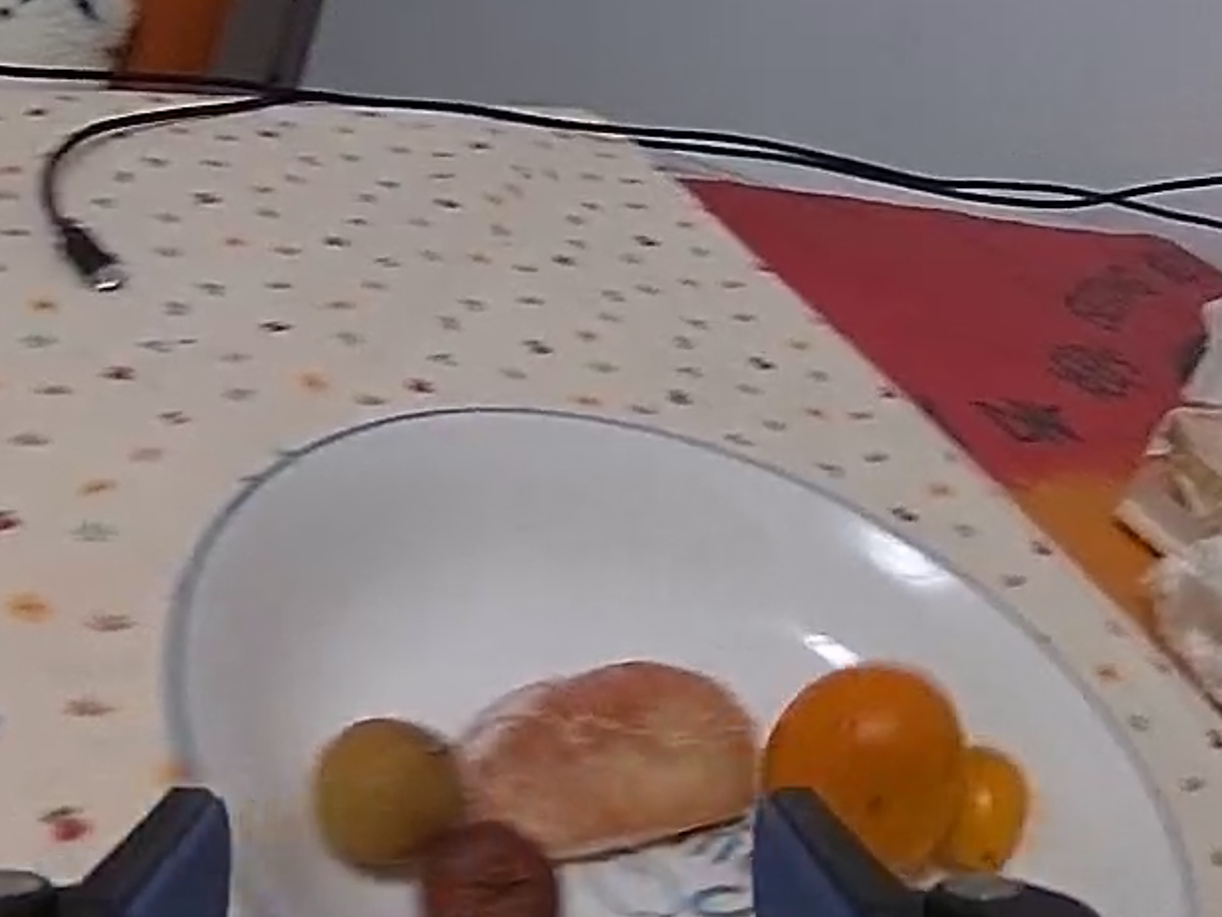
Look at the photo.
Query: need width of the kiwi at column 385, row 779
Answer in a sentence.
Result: The physical width of the kiwi at column 385, row 779 comes out to 2.7 centimeters.
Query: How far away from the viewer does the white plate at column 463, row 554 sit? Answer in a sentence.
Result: The depth at the white plate at column 463, row 554 is 32.4 centimeters.
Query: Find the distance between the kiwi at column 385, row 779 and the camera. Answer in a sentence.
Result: From where the picture was taken, the kiwi at column 385, row 779 is about 25.0 centimeters away.
